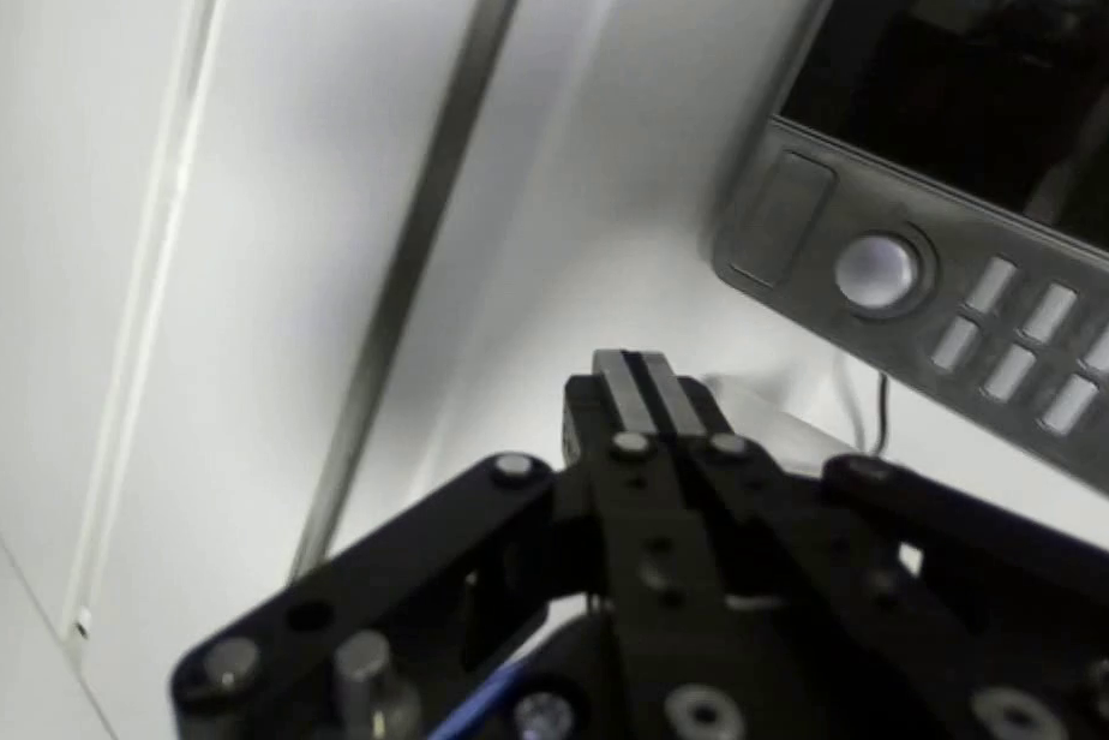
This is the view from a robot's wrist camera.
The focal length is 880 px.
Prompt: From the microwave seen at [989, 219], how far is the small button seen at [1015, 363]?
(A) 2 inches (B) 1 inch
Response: A

